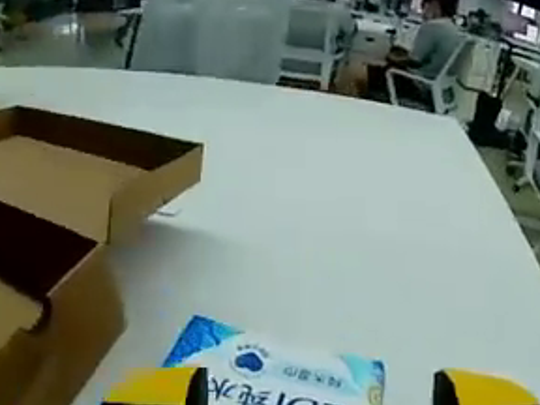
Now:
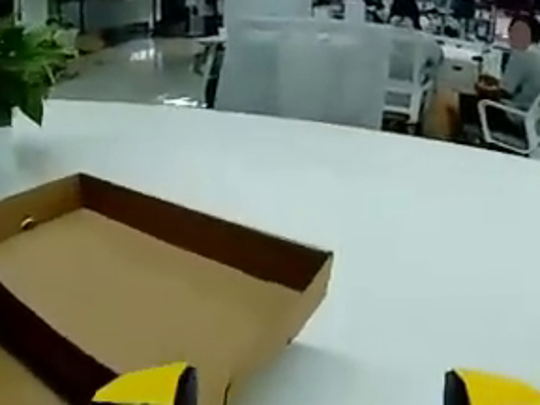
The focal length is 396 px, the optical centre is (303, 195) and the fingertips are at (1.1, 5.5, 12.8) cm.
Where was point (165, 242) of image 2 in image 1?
[82, 152]
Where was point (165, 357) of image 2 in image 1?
[77, 209]
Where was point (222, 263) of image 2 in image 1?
[124, 162]
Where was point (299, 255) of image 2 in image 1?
[175, 148]
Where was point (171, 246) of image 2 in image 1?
[86, 154]
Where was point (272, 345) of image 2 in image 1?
[150, 199]
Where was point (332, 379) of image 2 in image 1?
[210, 253]
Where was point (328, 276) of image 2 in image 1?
[200, 163]
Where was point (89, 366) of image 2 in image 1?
[26, 224]
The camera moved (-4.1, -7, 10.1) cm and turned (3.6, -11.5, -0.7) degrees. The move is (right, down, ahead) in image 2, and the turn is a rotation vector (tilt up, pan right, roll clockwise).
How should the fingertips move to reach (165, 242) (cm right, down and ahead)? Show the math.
Match in image 1: (82, 152)
Lens distortion: too large to triangulate
Depth ≈ 35.7 cm
Right of the camera ≈ -13.0 cm
Down from the camera ≈ 4.5 cm
Offset = (right, down, depth) - fingertips = (-13.0, 4.5, 35.7) - (1.1, 5.5, 12.8) = (-14.1, -1.0, 22.9) cm
Would closing now pinch that exact spot? no
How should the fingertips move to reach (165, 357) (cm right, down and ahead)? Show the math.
Match in image 1: (77, 209)
Lens distortion: too large to triangulate
Depth ≈ 22.1 cm
Right of the camera ≈ -8.6 cm
Down from the camera ≈ 10.1 cm
Offset = (right, down, depth) - fingertips = (-8.6, 10.1, 22.1) - (1.1, 5.5, 12.8) = (-9.7, 4.6, 9.3) cm
Would closing now pinch that exact spot? no
